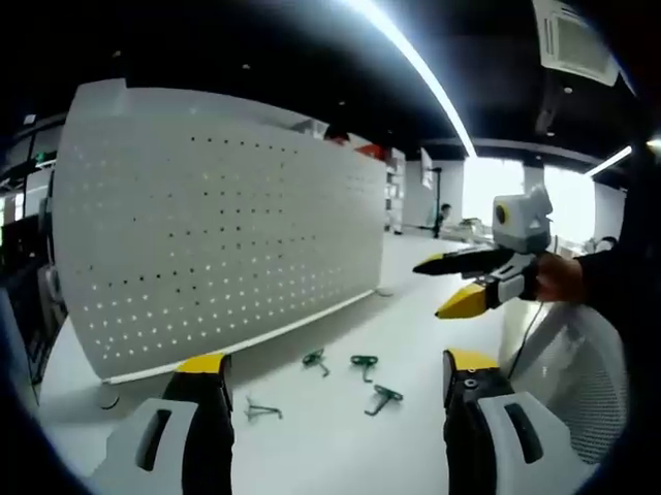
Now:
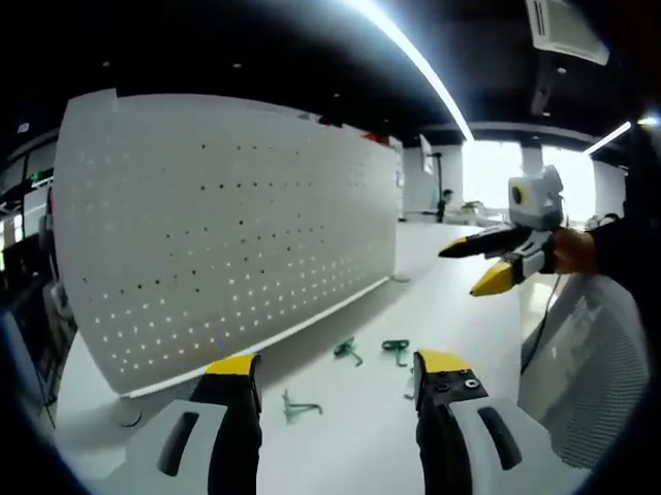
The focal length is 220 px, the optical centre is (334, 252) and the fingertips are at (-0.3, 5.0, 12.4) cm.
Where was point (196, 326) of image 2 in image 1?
[178, 322]
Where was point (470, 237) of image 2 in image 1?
[448, 255]
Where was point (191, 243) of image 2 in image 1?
[183, 244]
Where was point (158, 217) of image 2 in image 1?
[154, 217]
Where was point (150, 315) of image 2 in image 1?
[136, 307]
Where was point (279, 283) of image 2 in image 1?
[268, 286]
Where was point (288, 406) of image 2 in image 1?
[250, 407]
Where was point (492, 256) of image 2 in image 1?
[469, 276]
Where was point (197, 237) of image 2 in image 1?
[190, 239]
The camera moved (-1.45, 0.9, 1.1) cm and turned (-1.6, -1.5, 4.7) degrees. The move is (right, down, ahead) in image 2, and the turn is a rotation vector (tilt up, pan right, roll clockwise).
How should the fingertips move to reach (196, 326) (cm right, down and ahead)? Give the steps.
In image 1: (178, 322)
Lens distortion: too large to triangulate
Depth ≈ 24.3 cm
Right of the camera ≈ -18.7 cm
Down from the camera ≈ 10.0 cm
Offset = (right, down, depth) - fingertips = (-18.7, 10.0, 24.3) - (-0.3, 5.0, 12.4) = (-18.4, 5.0, 11.9) cm
Between the fingers? no
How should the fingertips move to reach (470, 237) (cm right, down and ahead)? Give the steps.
In image 1: (448, 255)
Lens distortion: too large to triangulate
Depth ≈ 27.3 cm
Right of the camera ≈ 19.5 cm
Down from the camera ≈ -2.1 cm
Offset = (right, down, depth) - fingertips = (19.5, -2.1, 27.3) - (-0.3, 5.0, 12.4) = (19.8, -7.1, 14.9) cm
Between the fingers? no
